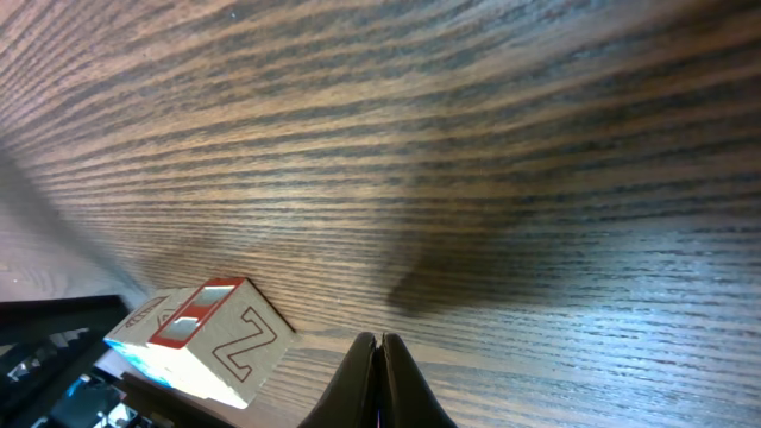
Operator: Is the fingertip distance to the block at column 222, row 339 shorter than 40 mm? True or false?
Robot: False.
